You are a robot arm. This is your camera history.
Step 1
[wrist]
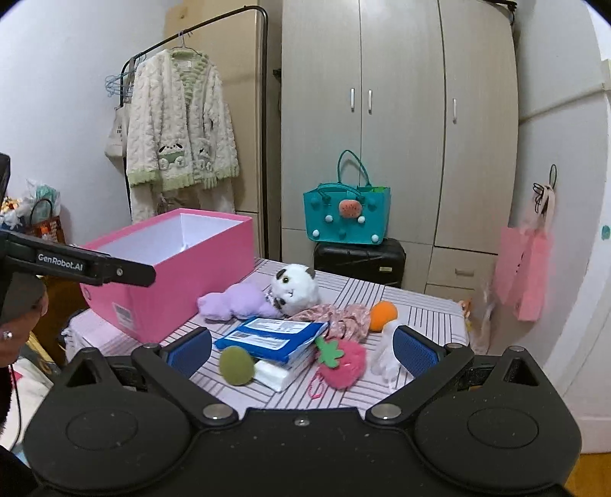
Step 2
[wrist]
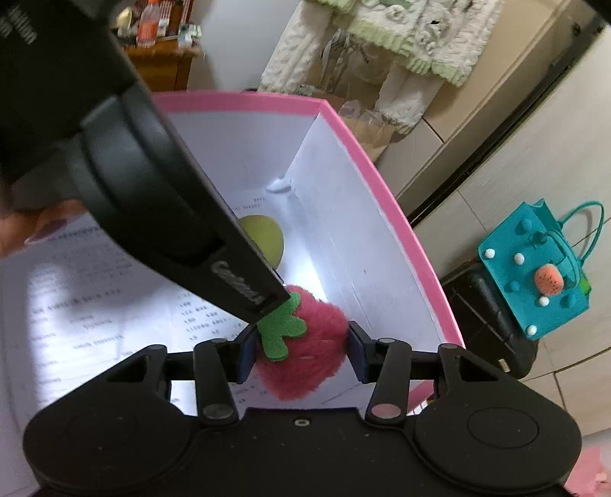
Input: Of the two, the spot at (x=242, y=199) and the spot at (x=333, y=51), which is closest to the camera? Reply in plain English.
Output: Between the spot at (x=333, y=51) and the spot at (x=242, y=199), the nearer to the camera turns out to be the spot at (x=242, y=199).
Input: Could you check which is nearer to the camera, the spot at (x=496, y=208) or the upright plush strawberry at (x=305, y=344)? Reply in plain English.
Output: Comparing how far the spot at (x=496, y=208) and the upright plush strawberry at (x=305, y=344) are from the camera, the nearer is the upright plush strawberry at (x=305, y=344).
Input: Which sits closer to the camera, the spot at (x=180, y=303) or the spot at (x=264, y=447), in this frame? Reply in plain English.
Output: Weighing the spot at (x=180, y=303) against the spot at (x=264, y=447) for camera distance, the nearer is the spot at (x=264, y=447).
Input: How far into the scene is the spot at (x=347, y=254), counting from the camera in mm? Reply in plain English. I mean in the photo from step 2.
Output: The depth of the spot at (x=347, y=254) is 208 mm.
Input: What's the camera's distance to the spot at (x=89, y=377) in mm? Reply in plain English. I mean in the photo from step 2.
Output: The camera sees the spot at (x=89, y=377) at a depth of 147 mm.
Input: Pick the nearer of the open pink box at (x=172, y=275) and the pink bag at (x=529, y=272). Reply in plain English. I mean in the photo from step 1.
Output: Between the pink bag at (x=529, y=272) and the open pink box at (x=172, y=275), the nearer to the camera turns out to be the open pink box.
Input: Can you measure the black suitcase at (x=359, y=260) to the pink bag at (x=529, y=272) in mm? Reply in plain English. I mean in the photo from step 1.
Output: A string stretched from the black suitcase at (x=359, y=260) to the pink bag at (x=529, y=272) would measure 603 mm.
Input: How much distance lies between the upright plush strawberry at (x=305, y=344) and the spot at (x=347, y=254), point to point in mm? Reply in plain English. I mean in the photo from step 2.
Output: Between the upright plush strawberry at (x=305, y=344) and the spot at (x=347, y=254), the distance is 94 mm.
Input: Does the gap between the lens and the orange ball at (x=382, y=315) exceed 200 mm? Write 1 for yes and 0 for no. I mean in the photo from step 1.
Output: 1
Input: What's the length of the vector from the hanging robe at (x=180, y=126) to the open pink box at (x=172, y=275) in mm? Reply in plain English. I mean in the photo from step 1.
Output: The Euclidean distance from the hanging robe at (x=180, y=126) to the open pink box at (x=172, y=275) measures 928 mm.
